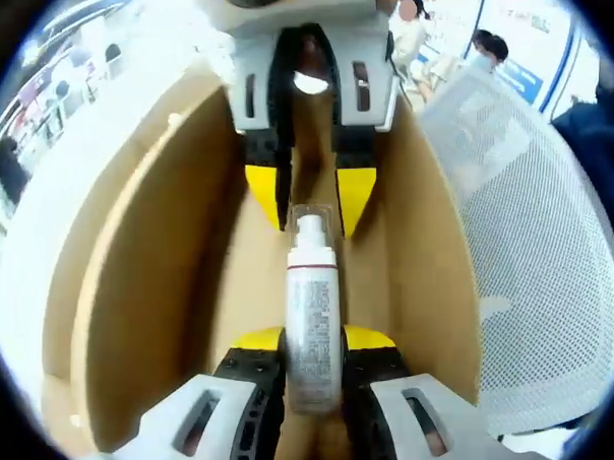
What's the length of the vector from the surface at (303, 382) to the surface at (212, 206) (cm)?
14.2 centimeters

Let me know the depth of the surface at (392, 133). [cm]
16.3 centimeters

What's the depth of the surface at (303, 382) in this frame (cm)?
8.5 centimeters

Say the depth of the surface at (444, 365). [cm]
6.7 centimeters

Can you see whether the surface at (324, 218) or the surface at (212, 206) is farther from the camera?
the surface at (212, 206)

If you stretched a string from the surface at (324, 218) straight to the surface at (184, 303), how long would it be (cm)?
11.1 centimeters

